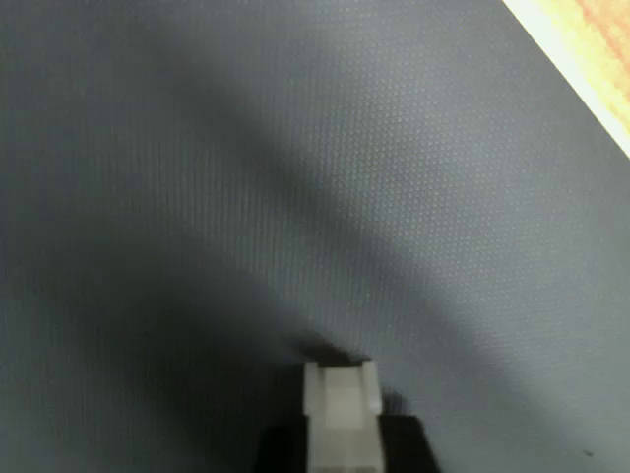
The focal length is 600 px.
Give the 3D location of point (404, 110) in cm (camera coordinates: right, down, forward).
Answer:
(1.5, -2.1, 10.0)

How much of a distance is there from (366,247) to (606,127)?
1.79 inches

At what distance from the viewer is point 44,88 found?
9.8 cm

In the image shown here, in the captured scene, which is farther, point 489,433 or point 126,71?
point 489,433

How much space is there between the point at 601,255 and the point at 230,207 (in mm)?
67

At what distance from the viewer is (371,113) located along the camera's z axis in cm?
10.0

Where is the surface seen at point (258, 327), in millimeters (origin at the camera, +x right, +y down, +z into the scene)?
(-11, 17, 111)

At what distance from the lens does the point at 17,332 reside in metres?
0.109

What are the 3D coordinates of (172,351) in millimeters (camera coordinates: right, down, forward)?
(-27, 21, 111)

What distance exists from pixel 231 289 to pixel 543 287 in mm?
57

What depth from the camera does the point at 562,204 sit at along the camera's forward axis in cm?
10.6

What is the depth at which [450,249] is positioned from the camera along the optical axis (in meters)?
0.107

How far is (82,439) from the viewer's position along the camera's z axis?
0.116m

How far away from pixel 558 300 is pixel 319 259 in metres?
0.045

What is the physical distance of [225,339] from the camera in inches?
4.37

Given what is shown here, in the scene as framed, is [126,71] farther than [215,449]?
No

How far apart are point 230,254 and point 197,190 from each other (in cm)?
1.3

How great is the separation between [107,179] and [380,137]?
1.84 inches

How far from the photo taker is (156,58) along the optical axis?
0.097 m

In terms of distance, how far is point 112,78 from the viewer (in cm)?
9.7
